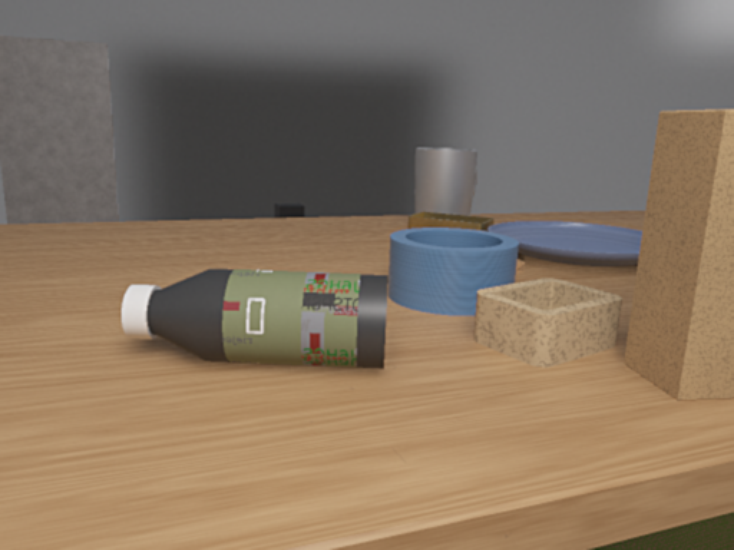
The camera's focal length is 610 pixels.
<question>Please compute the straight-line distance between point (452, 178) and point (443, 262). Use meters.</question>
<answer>0.38</answer>
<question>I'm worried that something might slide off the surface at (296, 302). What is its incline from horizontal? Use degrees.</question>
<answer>54</answer>
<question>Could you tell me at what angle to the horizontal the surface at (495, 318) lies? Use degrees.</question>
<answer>90</answer>
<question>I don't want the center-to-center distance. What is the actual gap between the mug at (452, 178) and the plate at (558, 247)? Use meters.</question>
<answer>0.08</answer>
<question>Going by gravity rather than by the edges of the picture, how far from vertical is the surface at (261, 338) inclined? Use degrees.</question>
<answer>9</answer>
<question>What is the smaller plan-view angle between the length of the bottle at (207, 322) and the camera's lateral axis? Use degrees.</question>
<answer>2</answer>
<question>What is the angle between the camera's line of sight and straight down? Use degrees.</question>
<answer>76</answer>
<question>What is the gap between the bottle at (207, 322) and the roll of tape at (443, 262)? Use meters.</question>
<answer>0.08</answer>
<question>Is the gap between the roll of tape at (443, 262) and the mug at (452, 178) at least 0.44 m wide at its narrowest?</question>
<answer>No.</answer>
